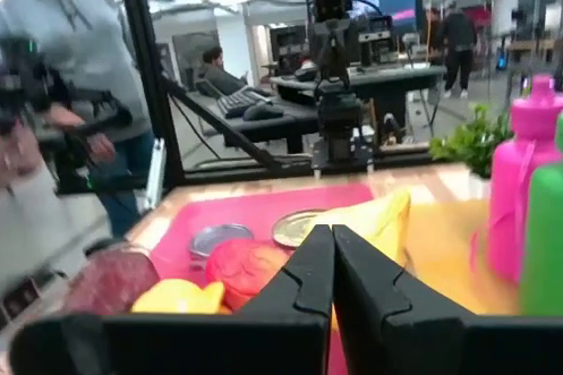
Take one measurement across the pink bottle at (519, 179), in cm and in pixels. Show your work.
Actual size: about 19.2 cm
Endpoints: (490, 264), (553, 81)
Size in the image = sqrt((553 - 490)^2 + (264 - 81)^2) = 194 px
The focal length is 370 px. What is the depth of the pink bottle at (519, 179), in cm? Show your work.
Distance from the camera = focal length * actual size / size in the image = 370 * 19.2 / 194 = 36.6 cm
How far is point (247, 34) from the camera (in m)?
4.609
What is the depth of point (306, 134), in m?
1.089
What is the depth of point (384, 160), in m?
0.755
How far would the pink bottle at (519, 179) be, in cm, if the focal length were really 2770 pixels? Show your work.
Distance from the camera = focal length * actual size / size in the image = 2770 * 19.2 / 194 = 274.1 cm
